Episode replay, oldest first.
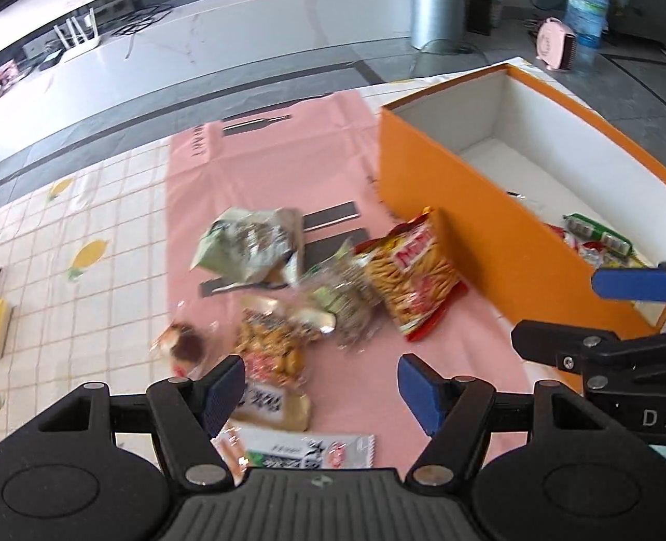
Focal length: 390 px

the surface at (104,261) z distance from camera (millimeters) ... 393
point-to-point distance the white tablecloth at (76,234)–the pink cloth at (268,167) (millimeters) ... 267
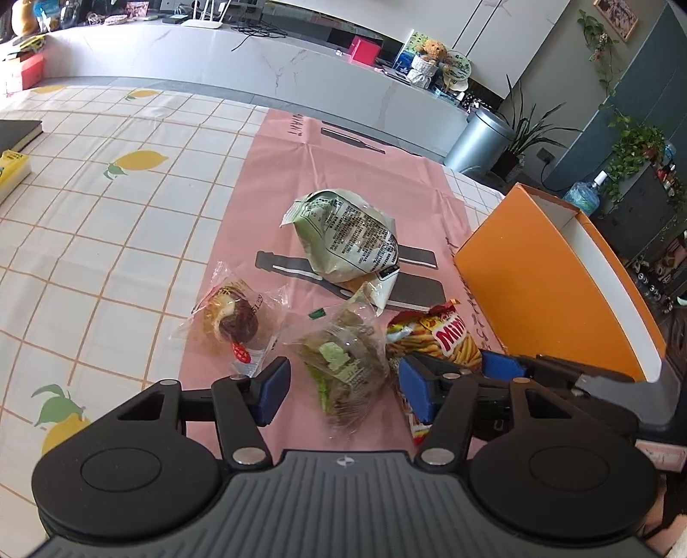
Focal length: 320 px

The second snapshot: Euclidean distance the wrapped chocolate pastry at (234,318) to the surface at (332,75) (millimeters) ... 1544
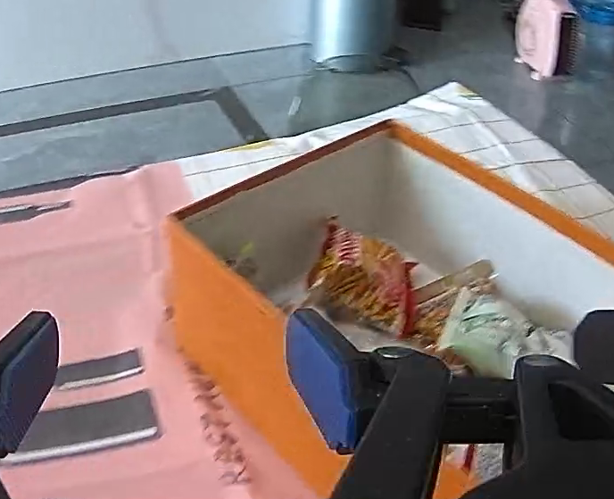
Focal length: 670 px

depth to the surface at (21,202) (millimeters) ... 586
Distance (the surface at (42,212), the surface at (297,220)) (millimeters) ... 249
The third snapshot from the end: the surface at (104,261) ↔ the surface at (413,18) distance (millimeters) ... 1663
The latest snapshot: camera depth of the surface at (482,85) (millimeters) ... 1791
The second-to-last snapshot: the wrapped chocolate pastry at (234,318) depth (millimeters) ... 171
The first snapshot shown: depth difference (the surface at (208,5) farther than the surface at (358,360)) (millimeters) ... 995
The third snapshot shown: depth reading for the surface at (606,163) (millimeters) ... 1509
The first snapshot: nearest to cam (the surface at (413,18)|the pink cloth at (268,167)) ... pink cloth at (268,167)
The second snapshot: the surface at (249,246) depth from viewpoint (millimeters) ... 245
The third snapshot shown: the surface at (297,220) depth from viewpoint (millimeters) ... 490
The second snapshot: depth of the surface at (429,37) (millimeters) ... 1315
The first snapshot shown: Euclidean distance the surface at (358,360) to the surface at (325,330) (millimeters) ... 37
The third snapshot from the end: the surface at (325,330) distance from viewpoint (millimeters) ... 318
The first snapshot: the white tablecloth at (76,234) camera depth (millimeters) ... 421
